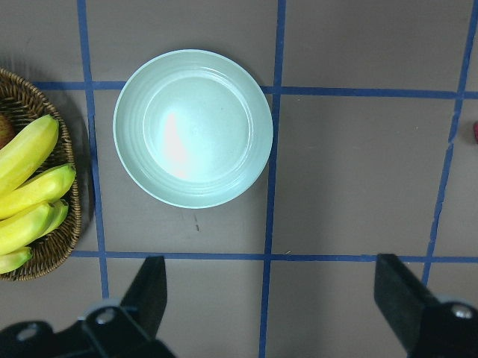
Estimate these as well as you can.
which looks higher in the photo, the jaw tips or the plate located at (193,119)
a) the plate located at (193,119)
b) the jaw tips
a

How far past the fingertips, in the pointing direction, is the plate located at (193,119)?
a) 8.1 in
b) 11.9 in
b

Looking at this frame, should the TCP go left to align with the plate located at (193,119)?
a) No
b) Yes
b

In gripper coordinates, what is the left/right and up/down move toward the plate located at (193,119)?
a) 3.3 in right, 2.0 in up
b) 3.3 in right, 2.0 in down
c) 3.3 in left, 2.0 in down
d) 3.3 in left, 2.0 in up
d

